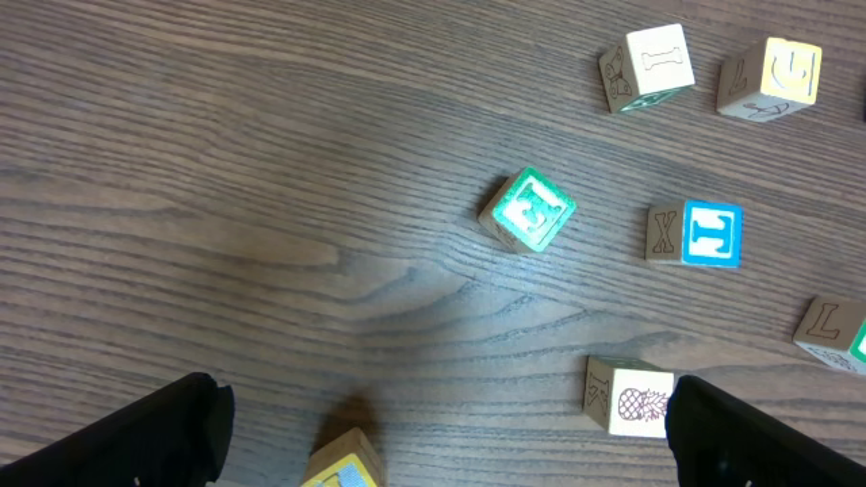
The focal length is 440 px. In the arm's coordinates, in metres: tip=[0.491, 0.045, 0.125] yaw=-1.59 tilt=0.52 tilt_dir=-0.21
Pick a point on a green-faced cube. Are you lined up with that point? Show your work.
Green-faced cube: at (528, 211)
Where the gripper would land: (404, 326)
Offset right in the picture ~ 0.054 m
Offset up in the picture ~ 0.055 m
Picture right, in the arm's axes = (cos(yaw), sin(yaw)) = (cos(-1.59), sin(-1.59)) = (-0.019, -1.000)
Picture up, in the arm's axes = (-sin(yaw), cos(yaw)) = (1.000, -0.019)
Move = offset right * picture right + offset up * picture up = 0.054 * (-0.019, -1.000) + 0.055 * (1.000, -0.019) = (0.054, -0.055) m
Target = tip + move = (0.491, 0.045) + (0.054, -0.055) = (0.545, -0.010) m
Length of the move = sqrt(0.054**2 + (-0.055)**2) = 0.077 m
Lined up (within 0.02 m)? 0.077 >= 0.02, so no
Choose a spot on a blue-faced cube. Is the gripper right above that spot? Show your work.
Blue-faced cube: at (693, 227)
Where the gripper would land: (404, 326)
Offset right in the picture ~ 0.136 m
Offset up in the picture ~ 0.050 m
Picture right, in the arm's axes = (cos(yaw), sin(yaw)) = (cos(-1.59), sin(-1.59)) = (-0.019, -1.000)
Picture up, in the arm's axes = (-sin(yaw), cos(yaw)) = (1.000, -0.019)
Move = offset right * picture right + offset up * picture up = 0.136 * (-0.019, -1.000) + 0.050 * (1.000, -0.019) = (0.047, -0.137) m
Target = tip + move = (0.491, 0.045) + (0.047, -0.137) = (0.538, -0.092) m
Length of the move = sqrt(0.047**2 + (-0.137)**2) = 0.145 m
Lined up (within 0.02 m)? 0.145 >= 0.02, so no
